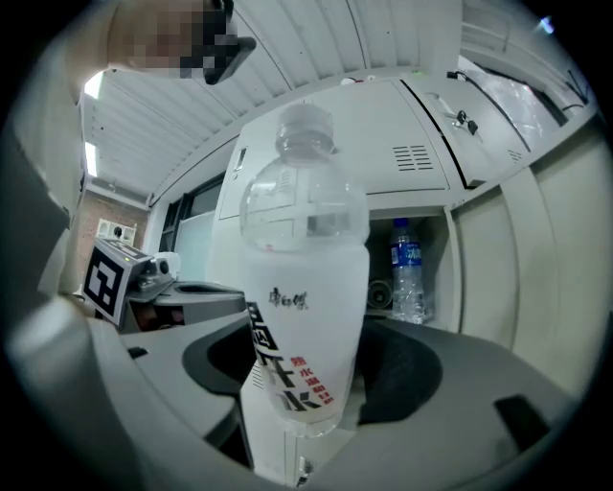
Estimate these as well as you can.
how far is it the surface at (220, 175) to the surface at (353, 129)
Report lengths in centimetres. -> It's about 226.9 centimetres.
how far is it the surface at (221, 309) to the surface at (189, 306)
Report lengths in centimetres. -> It's about 3.5 centimetres.
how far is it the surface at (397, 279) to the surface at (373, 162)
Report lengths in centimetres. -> It's about 23.8 centimetres.
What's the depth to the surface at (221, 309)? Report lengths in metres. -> Looks like 0.140 metres.
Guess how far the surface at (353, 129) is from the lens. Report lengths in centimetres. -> The depth is 26.7 centimetres.
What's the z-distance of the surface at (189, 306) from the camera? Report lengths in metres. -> Maybe 0.115 metres.
